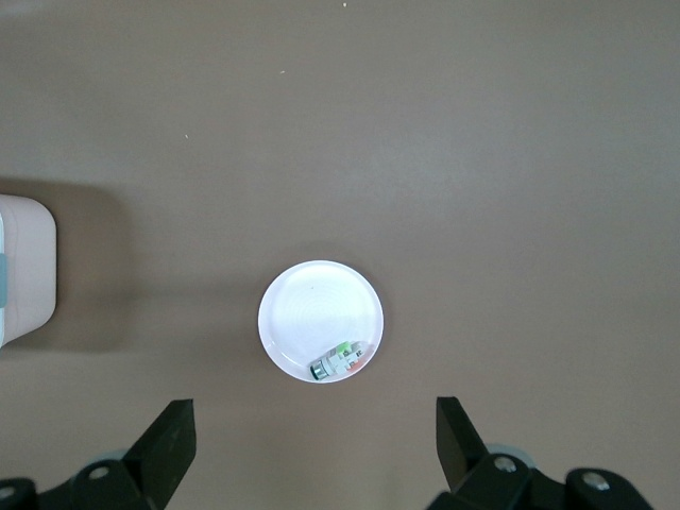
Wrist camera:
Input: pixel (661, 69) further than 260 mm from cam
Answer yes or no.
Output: Yes
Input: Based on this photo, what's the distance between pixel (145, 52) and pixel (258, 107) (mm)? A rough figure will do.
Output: 180 mm
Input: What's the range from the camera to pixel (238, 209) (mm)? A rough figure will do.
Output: 605 mm
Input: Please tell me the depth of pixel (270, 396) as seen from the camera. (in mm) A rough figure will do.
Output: 633 mm
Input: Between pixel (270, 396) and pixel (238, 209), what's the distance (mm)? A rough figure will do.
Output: 290 mm
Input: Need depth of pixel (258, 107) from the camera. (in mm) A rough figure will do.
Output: 589 mm
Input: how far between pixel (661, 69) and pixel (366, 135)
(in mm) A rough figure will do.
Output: 429 mm
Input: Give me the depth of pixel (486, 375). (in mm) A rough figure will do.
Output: 627 mm
